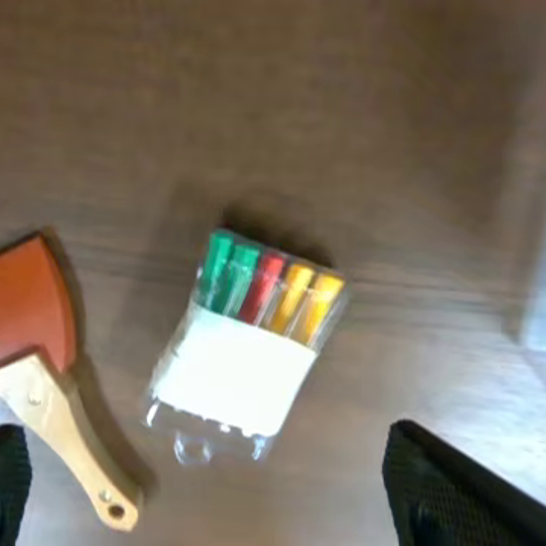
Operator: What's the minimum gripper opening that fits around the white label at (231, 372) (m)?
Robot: It's about 0.064 meters across.
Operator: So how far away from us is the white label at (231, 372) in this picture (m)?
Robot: About 0.233 meters.
